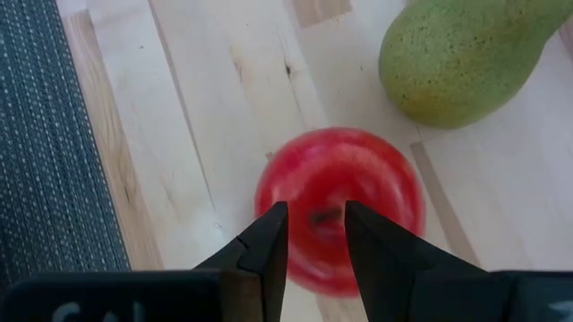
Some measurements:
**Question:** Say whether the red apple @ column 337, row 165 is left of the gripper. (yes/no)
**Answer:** no

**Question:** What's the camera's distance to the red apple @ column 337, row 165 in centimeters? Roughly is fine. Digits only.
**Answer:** 13

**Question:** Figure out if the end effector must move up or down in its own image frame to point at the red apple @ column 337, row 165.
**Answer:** up

